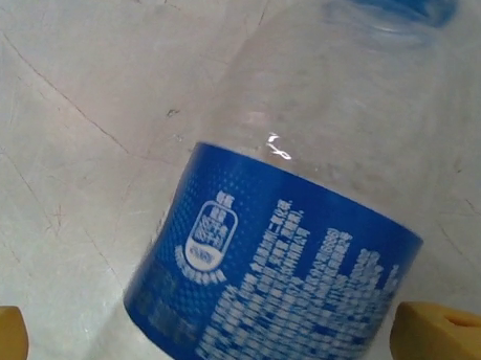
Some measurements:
> Give the horizontal offset in the image from the fingertips to the blue label. Use centimeters. No need to be exact. Positive means right.
1
